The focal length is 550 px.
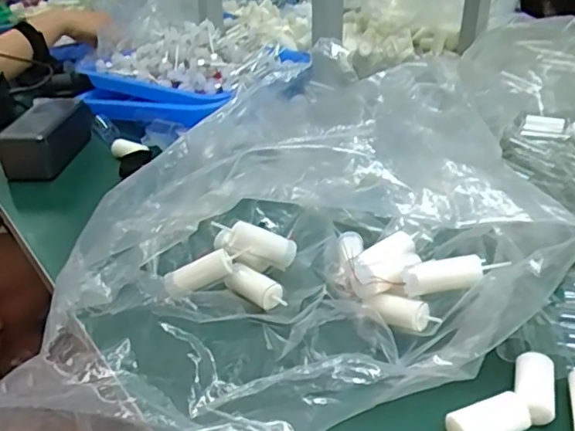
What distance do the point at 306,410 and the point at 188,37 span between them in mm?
588

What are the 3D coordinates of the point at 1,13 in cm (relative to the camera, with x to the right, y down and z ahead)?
(-64.8, -45.9, 125.5)

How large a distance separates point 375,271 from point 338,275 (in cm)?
2.6

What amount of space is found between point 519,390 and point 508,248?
9.4 centimetres

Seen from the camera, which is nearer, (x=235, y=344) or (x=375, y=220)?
(x=235, y=344)

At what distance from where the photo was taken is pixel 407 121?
1.106 ft

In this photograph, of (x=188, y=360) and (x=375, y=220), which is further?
(x=375, y=220)

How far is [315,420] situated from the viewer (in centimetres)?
30.0

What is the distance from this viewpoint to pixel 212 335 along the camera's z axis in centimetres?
34.3

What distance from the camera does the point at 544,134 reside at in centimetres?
60.7

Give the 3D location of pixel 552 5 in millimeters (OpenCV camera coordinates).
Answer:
(583, -464, 1217)

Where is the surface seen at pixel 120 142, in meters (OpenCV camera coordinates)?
(-0.193, -0.085, 0.641)

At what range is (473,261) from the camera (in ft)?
1.145

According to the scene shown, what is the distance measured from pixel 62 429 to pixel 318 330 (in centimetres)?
14.9

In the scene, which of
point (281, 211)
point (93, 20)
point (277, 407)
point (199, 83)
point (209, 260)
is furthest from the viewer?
point (93, 20)

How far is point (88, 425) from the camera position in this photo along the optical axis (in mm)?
290

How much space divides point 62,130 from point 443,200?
450 mm

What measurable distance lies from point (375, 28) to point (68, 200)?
27.86 inches

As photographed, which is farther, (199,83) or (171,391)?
(199,83)

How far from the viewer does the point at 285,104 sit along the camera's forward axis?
728 mm

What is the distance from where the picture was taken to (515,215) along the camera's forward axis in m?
0.282

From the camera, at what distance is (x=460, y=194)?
0.295 meters

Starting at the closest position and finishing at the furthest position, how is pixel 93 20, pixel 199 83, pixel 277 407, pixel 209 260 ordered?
pixel 277 407, pixel 209 260, pixel 199 83, pixel 93 20
